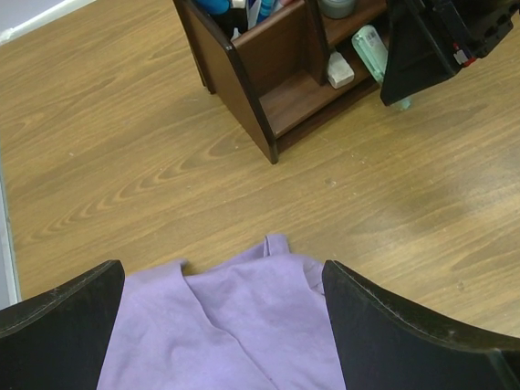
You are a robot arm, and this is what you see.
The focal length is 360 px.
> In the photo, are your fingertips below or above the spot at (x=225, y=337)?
above
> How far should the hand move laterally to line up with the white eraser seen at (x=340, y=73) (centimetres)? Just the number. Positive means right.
10.5
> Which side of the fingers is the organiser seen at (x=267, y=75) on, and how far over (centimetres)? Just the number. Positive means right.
3.6
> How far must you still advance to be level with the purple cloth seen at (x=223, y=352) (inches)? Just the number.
1.5
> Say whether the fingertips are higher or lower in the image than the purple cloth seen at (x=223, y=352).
higher
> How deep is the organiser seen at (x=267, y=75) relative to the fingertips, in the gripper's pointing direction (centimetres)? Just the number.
24.2
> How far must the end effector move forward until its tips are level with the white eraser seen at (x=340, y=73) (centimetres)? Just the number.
24.3
